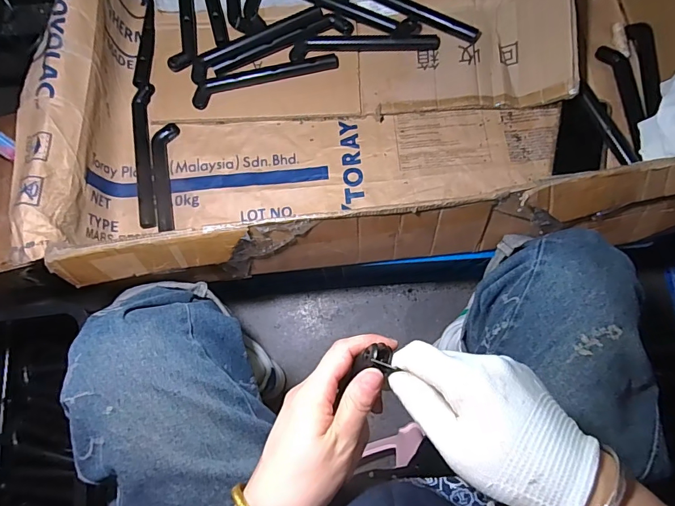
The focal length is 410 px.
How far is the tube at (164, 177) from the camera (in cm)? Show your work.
Endpoints: (168, 123), (162, 231)
Actual size ≈ 17.6 cm
Apparent size = √((168 - 162)² + (231 - 123)²) = 108 px
Distance = focal length · actual size / apparent size = 410 · 17.6 / 108 = 66.8 cm
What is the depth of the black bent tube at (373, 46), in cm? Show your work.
Endpoints: (290, 50), (440, 38)
Actual size ≈ 25.1 cm
Apparent size = √((440 - 290)² + (50 - 38)²) = 150 px
Distance = focal length · actual size / apparent size = 410 · 25.1 / 150 = 68.6 cm
